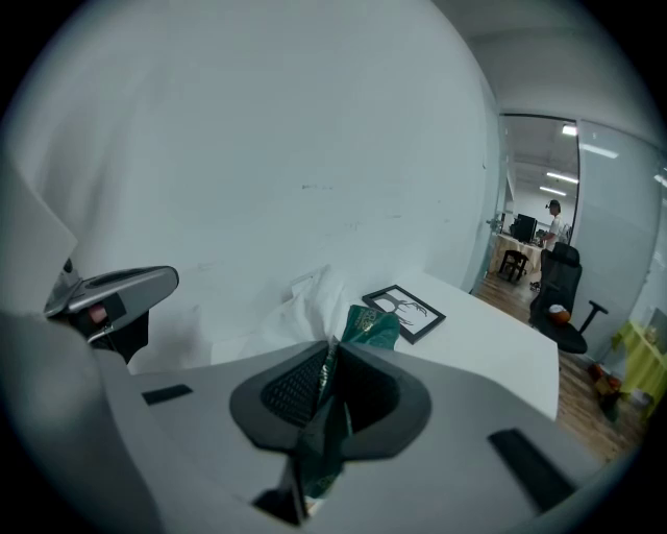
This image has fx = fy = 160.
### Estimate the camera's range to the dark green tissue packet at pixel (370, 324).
about 110 mm

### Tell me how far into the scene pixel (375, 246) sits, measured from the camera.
about 430 mm

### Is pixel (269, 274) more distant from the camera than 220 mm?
yes

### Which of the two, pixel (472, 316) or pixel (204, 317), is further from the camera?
pixel (472, 316)

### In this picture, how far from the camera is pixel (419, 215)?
about 488 mm

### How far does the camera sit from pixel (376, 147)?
about 320 mm

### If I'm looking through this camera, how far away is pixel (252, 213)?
about 252 mm

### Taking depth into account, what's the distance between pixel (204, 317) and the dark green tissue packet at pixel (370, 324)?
about 338 mm

